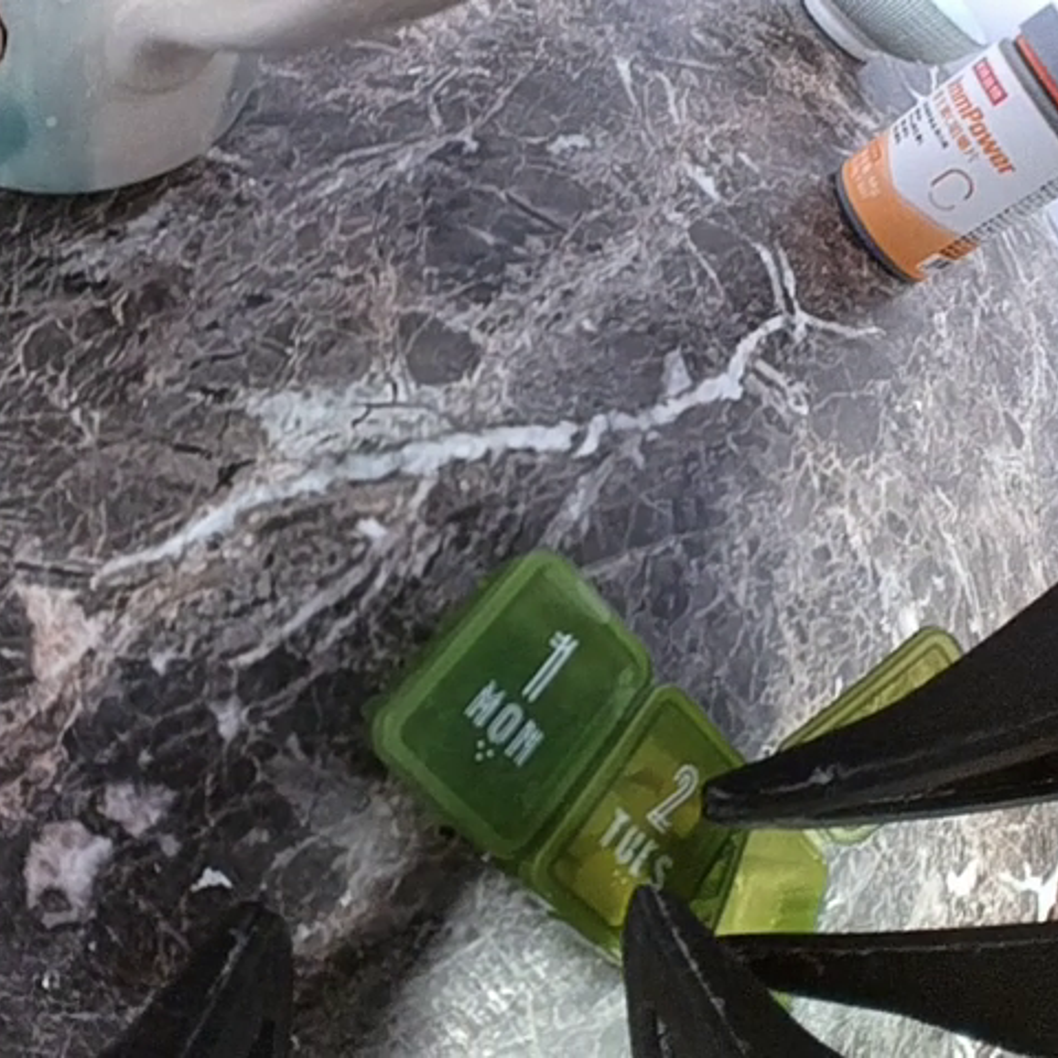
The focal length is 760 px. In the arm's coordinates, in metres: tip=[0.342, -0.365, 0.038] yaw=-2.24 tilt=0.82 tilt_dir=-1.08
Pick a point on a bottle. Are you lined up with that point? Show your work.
Bottle: at (1030, 120)
Going straight down, the gripper lands at: (404, 907)
Offset right in the image ≈ 0.162 m
Offset up in the image ≈ 0.183 m
Image right, in the arm's axes = (cos(yaw), sin(yaw)) = (cos(-2.24), sin(-2.24)) = (-0.620, -0.784)
Image up, in the arm's axes = (-sin(yaw), cos(yaw)) = (0.784, -0.620)
Move = offset right × image right + offset up × image up = 0.162 × (-0.620, -0.784) + 0.183 × (0.784, -0.620) = (0.043, -0.240) m
New position = tip + move = (0.342, -0.365) + (0.043, -0.240) = (0.385, -0.605) m
Distance to move = √(0.043² + (-0.240)²) = 0.244 m
Lined up (within 0.02 m)? 0.244 ≥ 0.02, so no
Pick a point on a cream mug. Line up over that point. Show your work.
Cream mug: at (60, 98)
Going straight down, the gripper lands at: (404, 907)
Offset right in the image ≈ -0.070 m
Offset up in the image ≈ 0.118 m
Image right, in the arm's axes = (cos(yaw), sin(yaw)) = (cos(-2.24), sin(-2.24)) = (-0.620, -0.784)
Image up, in the arm's axes = (-sin(yaw), cos(yaw)) = (0.784, -0.620)
Move = offset right × image right + offset up × image up = -0.070 × (-0.620, -0.784) + 0.118 × (0.784, -0.620) = (0.136, -0.018) m
New position = tip + move = (0.342, -0.365) + (0.136, -0.018) = (0.478, -0.383) m
Distance to move = √(0.136² + (-0.018)²) = 0.137 m
Already lined up (within 0.02 m)? 0.137 ≥ 0.02, so no
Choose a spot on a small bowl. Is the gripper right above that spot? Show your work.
Small bowl: at (924, 31)
Going straight down, the gripper lands at: (404, 907)
Offset right in the image ≈ 0.222 m
Offset up in the image ≈ 0.307 m
Image right, in the arm's axes = (cos(yaw), sin(yaw)) = (cos(-2.24), sin(-2.24)) = (-0.620, -0.784)
Image up, in the arm's axes = (-sin(yaw), cos(yaw)) = (0.784, -0.620)
Move = offset right × image right + offset up × image up = 0.222 × (-0.620, -0.784) + 0.307 × (0.784, -0.620) = (0.103, -0.364) m
New position = tip + move = (0.342, -0.365) + (0.103, -0.364) = (0.445, -0.729) m
Distance to move = √(0.103² + (-0.364)²) = 0.378 m
Lined up (within 0.02 m)? 0.378 ≥ 0.02, so no
